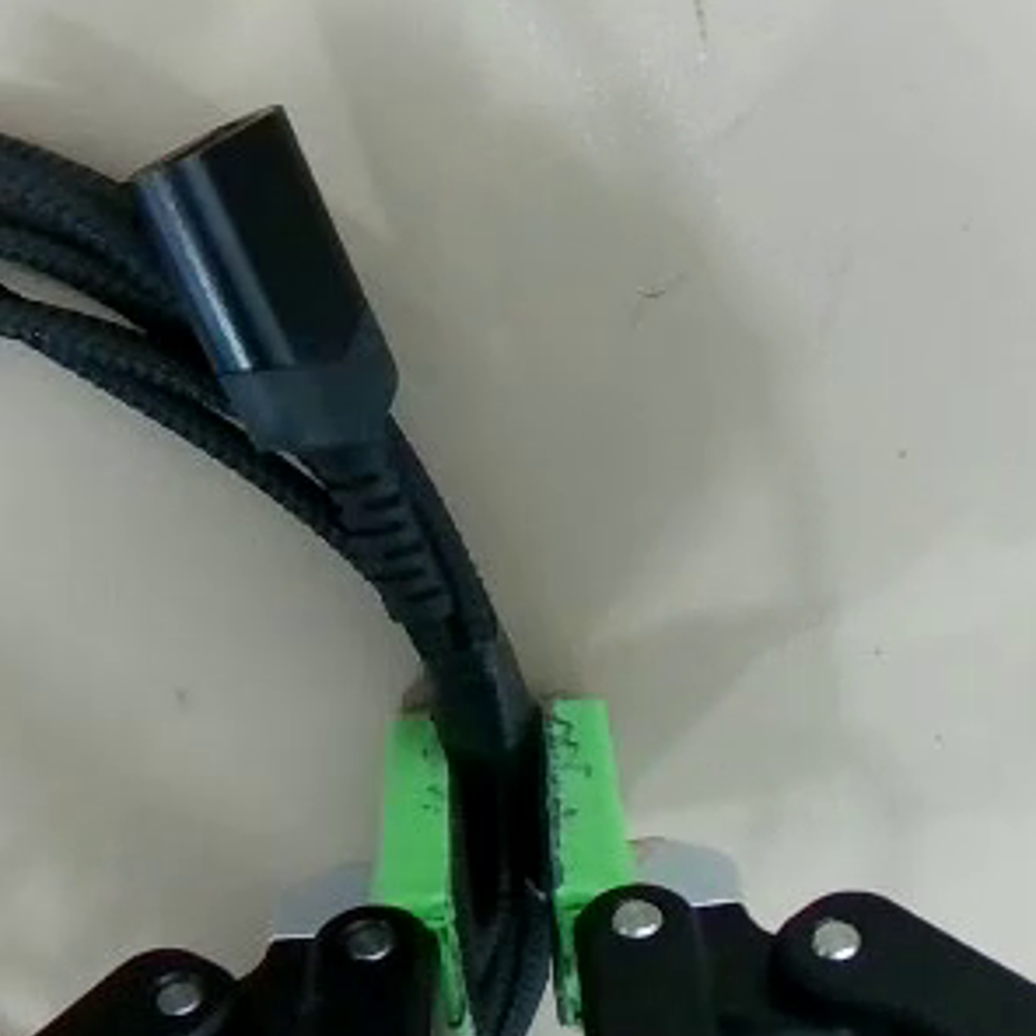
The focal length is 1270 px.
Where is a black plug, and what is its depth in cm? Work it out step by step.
Location: (243, 229)
Opposite edges: (202, 138), (339, 449)
Size in pixels = √((339 − 202)² + (449 − 138)²) = 340 px
Physical size ≈ 3.2 cm
Distance from the camera = focal length × physical size ÷ size in pixels = 1270 × 3.2 ÷ 340 = 12.0 cm
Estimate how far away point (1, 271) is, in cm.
13.3
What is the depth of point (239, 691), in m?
0.152
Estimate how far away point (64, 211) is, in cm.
12.6
